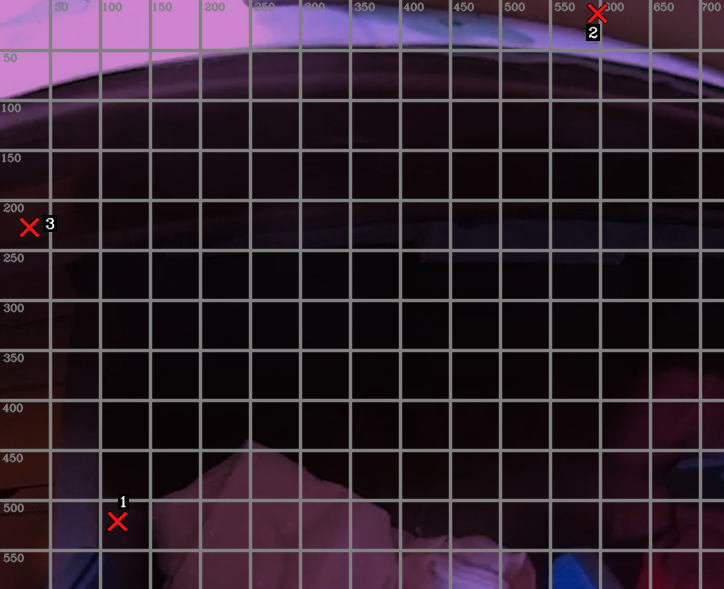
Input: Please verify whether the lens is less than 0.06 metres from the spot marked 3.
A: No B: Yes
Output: A
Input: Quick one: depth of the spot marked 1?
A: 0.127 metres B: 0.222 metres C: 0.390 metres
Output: A
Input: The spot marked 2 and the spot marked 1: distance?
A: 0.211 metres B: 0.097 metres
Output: A
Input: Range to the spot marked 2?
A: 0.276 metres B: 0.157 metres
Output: B
